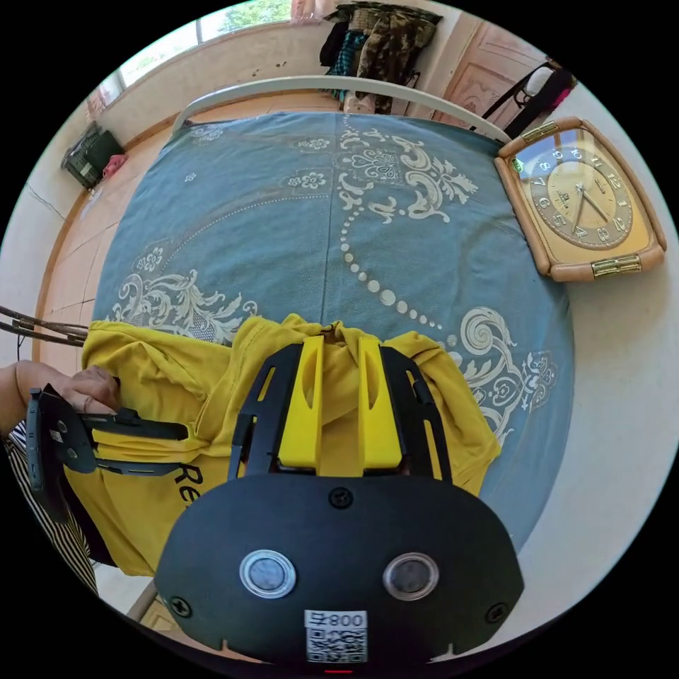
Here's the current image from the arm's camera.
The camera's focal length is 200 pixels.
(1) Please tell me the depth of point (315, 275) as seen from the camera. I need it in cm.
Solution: Point (315, 275) sits about 22.0 centimeters away.
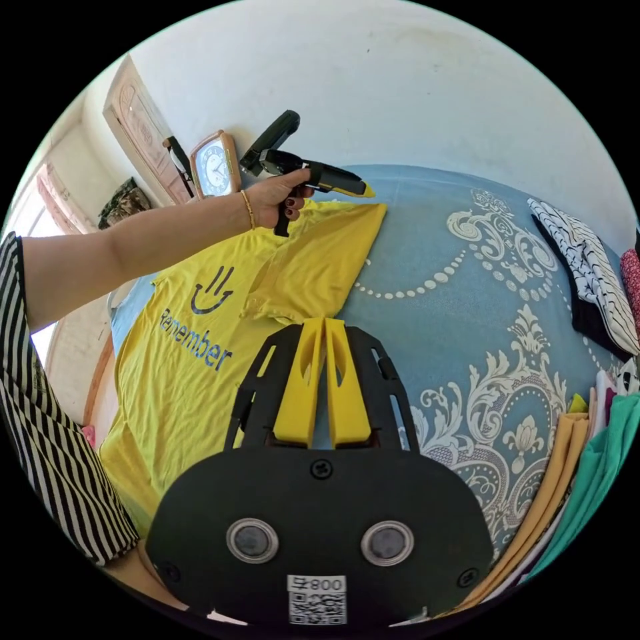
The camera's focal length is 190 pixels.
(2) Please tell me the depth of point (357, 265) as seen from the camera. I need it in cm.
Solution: Point (357, 265) sits about 27.0 centimeters away.
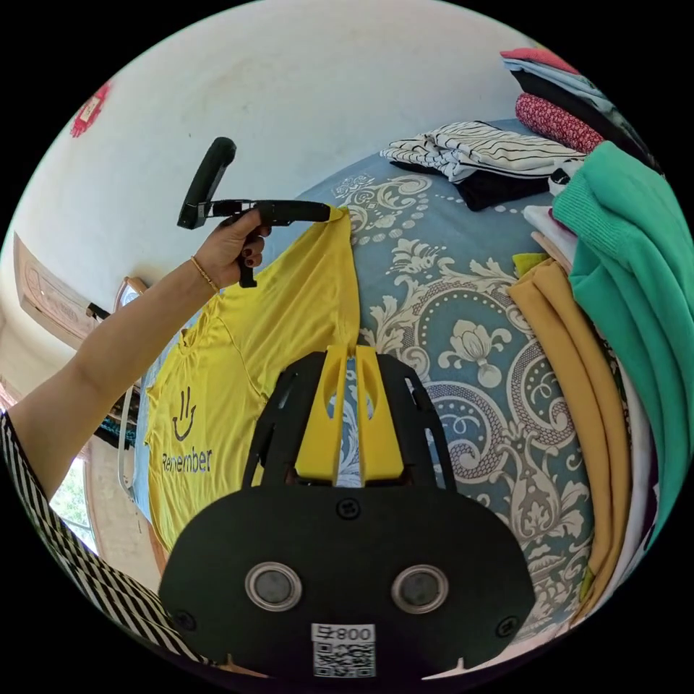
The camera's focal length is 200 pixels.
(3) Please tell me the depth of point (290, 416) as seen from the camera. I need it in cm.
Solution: Point (290, 416) sits about 7.5 centimeters away.
